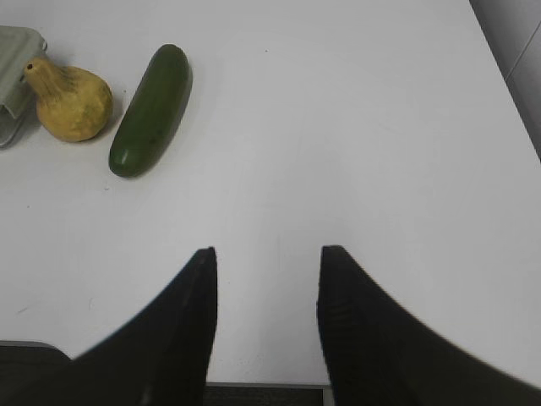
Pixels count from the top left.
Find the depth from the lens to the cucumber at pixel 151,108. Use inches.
About 16.4 in.
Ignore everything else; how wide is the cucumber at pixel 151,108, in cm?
5.5 cm
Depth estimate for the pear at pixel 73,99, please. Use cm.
39.6 cm, roughly.
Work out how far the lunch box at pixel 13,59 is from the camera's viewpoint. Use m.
That's 0.416 m.
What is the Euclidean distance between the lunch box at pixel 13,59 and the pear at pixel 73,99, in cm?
~8.5 cm
